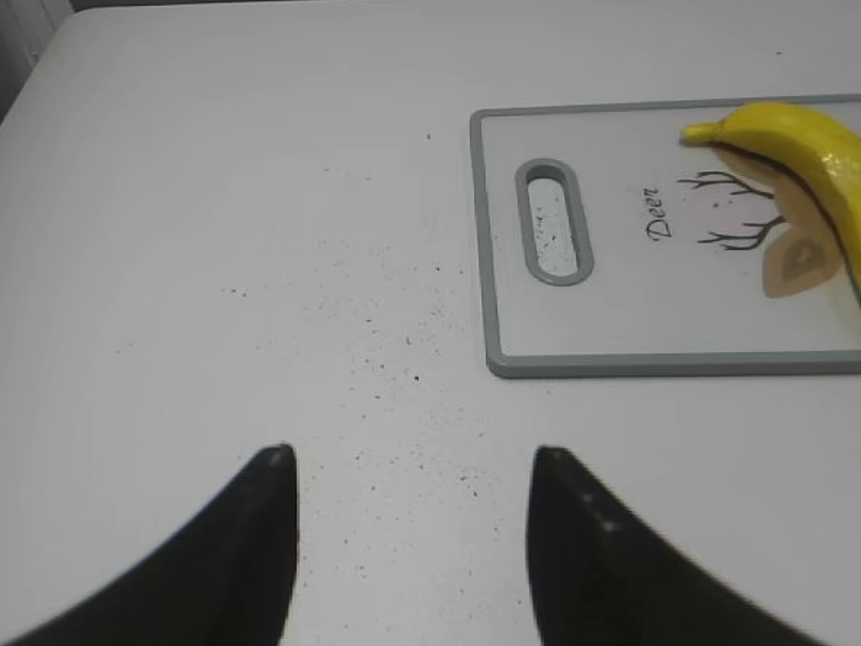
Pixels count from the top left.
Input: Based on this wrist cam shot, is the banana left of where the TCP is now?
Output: No.
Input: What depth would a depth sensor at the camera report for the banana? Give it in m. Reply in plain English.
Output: Somewhere near 0.455m.
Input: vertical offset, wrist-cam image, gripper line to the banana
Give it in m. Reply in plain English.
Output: Offset is 0.017m up.
